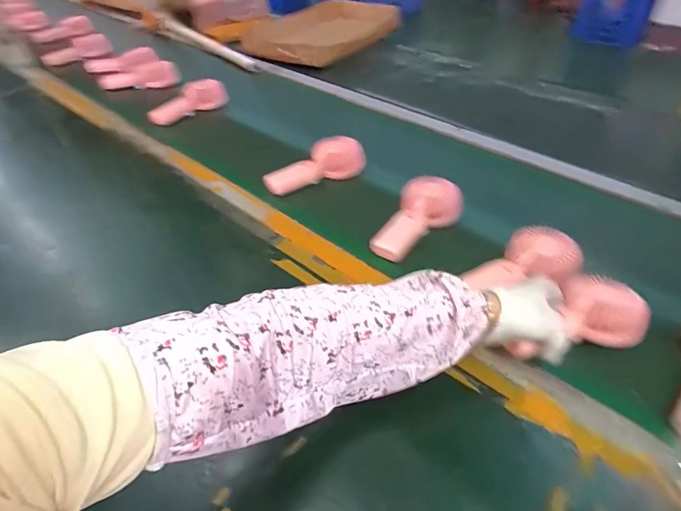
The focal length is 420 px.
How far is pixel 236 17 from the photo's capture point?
4.435 feet

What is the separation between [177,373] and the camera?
262mm

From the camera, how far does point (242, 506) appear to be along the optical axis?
38.8cm

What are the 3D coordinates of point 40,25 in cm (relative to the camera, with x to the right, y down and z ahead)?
(-101.0, -77.5, 144.5)

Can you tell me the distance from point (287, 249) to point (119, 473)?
1.359 feet

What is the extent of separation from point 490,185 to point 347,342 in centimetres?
50.4

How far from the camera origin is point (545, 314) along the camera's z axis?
1.370 feet

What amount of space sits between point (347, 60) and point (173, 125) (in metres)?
0.529

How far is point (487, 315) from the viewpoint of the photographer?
40.5 centimetres

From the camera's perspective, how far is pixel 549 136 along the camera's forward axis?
1074mm

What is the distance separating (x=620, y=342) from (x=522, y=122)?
0.734m

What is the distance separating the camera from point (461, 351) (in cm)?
40.3

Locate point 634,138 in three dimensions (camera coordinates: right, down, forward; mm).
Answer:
(705, -279, 980)

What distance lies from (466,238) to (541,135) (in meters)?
0.572

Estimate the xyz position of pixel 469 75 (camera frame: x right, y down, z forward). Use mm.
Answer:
(340, -472, 1092)

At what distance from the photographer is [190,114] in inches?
39.10

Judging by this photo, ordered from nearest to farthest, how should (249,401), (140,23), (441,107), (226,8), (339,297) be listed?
(249,401)
(339,297)
(441,107)
(226,8)
(140,23)

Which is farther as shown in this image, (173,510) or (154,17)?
(154,17)

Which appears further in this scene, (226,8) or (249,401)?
(226,8)

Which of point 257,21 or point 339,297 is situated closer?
point 339,297

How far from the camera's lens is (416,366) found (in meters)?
0.406

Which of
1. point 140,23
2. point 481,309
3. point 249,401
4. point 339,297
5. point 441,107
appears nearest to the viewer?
point 249,401

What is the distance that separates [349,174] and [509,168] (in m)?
0.286
